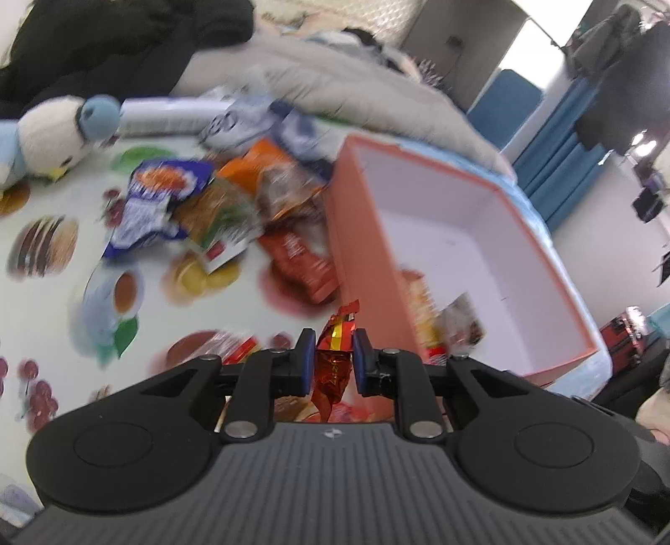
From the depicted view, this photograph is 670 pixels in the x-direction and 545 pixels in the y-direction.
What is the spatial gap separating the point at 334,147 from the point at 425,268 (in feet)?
0.726

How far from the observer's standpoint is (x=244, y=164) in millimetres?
346

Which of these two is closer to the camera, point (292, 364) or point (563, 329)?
point (292, 364)

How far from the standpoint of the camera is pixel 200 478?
0.141ft

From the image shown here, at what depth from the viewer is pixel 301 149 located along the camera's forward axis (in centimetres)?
41.2

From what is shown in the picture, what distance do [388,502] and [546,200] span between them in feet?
8.152

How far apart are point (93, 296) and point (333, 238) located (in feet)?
0.936

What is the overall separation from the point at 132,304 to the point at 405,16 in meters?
2.074

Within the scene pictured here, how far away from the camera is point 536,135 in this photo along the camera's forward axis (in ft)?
6.269

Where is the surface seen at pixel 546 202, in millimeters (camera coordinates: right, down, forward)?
(1574, -446, 1917)

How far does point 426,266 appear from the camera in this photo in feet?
1.507

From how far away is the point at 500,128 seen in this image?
1488 millimetres

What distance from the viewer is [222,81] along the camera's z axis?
20.40 inches

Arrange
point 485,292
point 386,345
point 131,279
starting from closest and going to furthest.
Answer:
point 386,345
point 131,279
point 485,292

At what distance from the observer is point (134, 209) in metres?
0.292

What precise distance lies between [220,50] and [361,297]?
1.989ft

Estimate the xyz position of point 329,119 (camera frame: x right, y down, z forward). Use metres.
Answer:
(-0.011, -0.329, 0.669)

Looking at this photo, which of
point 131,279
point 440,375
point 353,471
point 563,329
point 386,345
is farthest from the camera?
point 563,329

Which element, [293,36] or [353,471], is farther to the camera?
[293,36]

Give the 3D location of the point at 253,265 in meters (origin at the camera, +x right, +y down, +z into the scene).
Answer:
(-0.093, 0.003, 0.353)

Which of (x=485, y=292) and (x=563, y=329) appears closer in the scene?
(x=563, y=329)

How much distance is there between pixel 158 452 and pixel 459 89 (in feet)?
7.257

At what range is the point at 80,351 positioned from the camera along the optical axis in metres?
0.208
